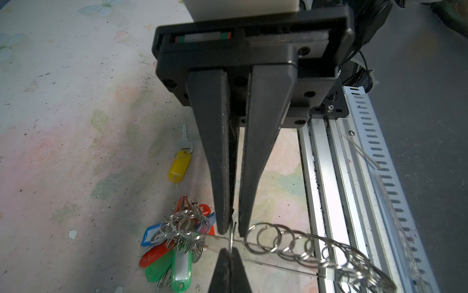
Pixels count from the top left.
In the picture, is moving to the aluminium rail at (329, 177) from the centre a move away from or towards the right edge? Towards.
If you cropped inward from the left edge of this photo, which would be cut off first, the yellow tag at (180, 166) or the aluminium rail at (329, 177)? The yellow tag.
